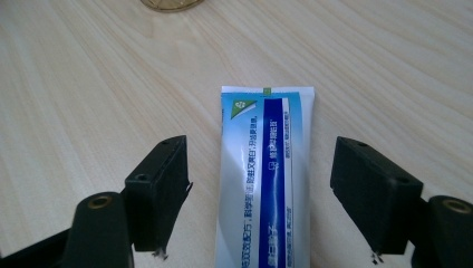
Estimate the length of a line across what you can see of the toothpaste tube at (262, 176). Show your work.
Actual size: about 4.2 cm
Endpoints: (221, 176), (306, 178)
Size in the image = sqrt((306 - 221)^2 + (178 - 176)^2) = 85 px
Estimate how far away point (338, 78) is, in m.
0.160
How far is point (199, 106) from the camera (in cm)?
16.1
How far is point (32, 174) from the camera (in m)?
0.153
